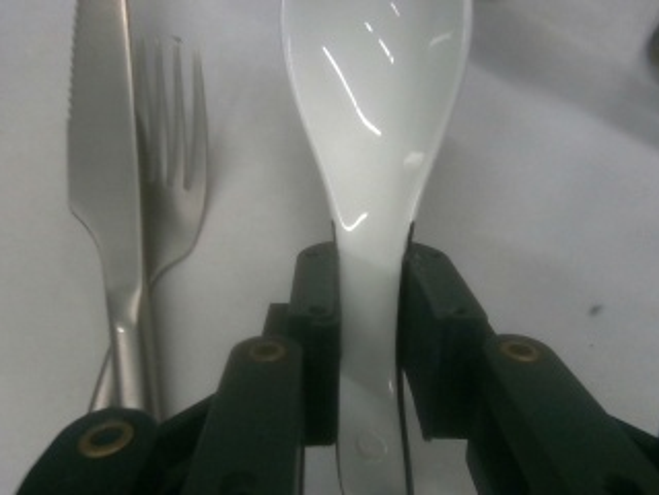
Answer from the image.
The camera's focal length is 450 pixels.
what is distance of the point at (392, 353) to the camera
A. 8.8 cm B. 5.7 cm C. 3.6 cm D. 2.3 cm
A. 8.8 cm
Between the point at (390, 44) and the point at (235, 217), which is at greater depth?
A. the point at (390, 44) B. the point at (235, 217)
B. the point at (235, 217)
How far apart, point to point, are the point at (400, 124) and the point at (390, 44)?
1.6 cm
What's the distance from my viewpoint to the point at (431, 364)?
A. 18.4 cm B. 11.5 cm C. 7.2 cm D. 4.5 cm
C. 7.2 cm
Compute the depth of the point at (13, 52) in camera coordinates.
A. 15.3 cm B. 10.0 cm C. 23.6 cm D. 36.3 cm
A. 15.3 cm
